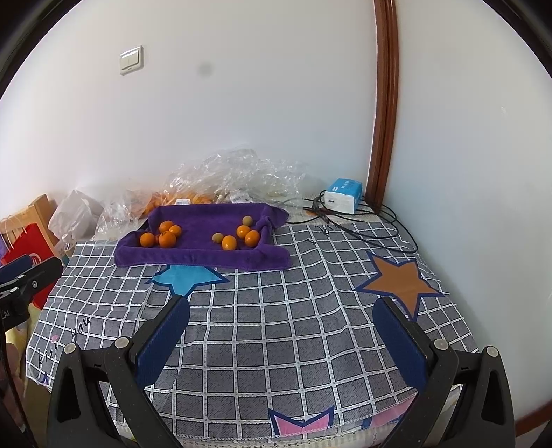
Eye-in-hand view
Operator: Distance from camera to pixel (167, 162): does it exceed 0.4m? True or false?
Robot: True.
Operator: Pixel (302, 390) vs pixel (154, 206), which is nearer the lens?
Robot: Of pixel (302, 390) and pixel (154, 206), the shallower in depth is pixel (302, 390).
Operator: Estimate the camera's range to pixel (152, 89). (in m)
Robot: The depth of pixel (152, 89) is 0.50m.
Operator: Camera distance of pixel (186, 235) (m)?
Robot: By my estimate, pixel (186, 235) is 0.51m from the camera.
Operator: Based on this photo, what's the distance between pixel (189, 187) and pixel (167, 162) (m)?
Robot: Going straight from pixel (189, 187) to pixel (167, 162) covers 0.13m.
